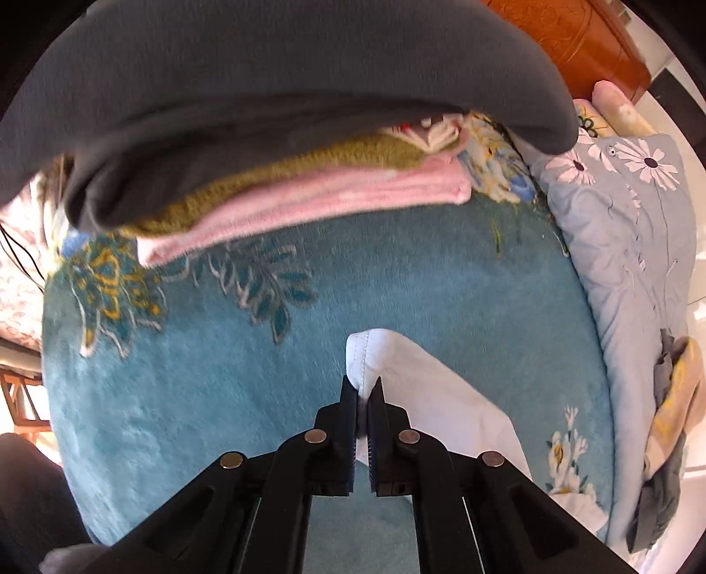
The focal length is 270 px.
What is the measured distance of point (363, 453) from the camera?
0.107m

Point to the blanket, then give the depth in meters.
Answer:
[198,397], 0.128 meters

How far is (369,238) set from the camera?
0.592ft

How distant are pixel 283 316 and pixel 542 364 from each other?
8.54 inches

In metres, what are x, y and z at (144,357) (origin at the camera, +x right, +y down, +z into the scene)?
(-0.129, 0.029, 0.125)

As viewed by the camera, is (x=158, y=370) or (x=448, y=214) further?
(x=448, y=214)

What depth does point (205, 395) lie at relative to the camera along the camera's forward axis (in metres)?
0.129

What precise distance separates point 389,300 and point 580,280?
0.264 m

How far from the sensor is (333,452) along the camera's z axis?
0.071 m

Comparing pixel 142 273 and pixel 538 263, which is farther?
pixel 538 263

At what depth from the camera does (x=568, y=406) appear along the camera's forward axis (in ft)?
0.647

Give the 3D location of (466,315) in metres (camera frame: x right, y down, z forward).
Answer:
(0.079, 0.004, 0.185)

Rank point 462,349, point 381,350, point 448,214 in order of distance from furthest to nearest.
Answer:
point 448,214
point 462,349
point 381,350

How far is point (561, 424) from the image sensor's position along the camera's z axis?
0.624 ft

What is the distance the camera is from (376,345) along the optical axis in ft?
0.384

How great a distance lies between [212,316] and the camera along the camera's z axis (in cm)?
14.2

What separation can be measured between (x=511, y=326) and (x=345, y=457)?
18.3 centimetres

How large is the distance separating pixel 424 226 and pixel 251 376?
160mm
